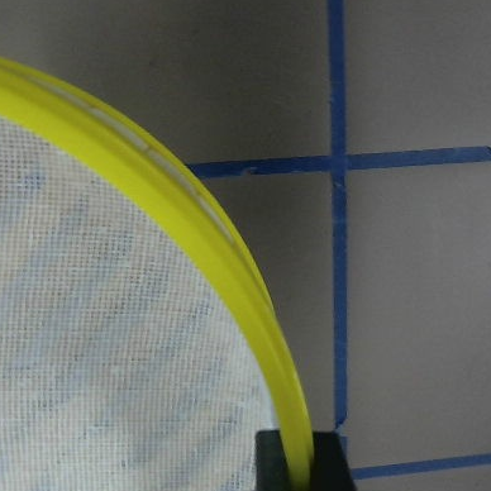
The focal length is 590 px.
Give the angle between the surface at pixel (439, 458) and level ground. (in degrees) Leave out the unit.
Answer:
0
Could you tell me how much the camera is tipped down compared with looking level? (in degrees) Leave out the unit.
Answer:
74
